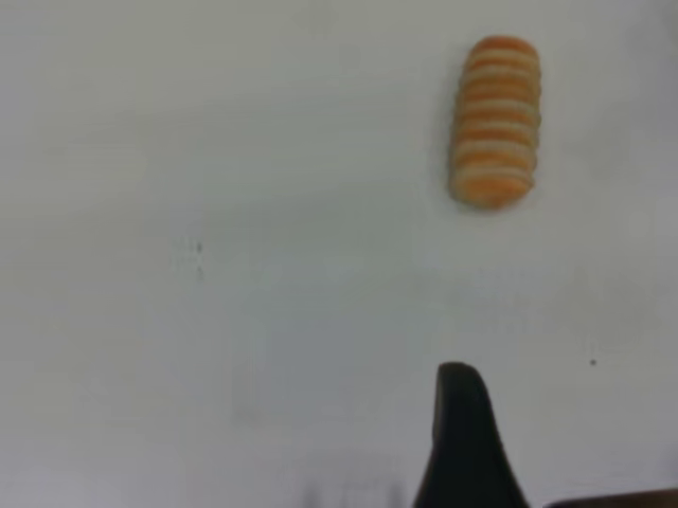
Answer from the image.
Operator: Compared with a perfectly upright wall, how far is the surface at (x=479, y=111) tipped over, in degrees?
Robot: 65 degrees
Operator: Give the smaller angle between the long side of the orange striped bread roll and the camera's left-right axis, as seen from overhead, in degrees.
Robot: 82 degrees
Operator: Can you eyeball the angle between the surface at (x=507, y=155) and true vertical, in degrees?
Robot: 81 degrees
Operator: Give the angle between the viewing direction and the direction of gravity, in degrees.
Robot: 21 degrees
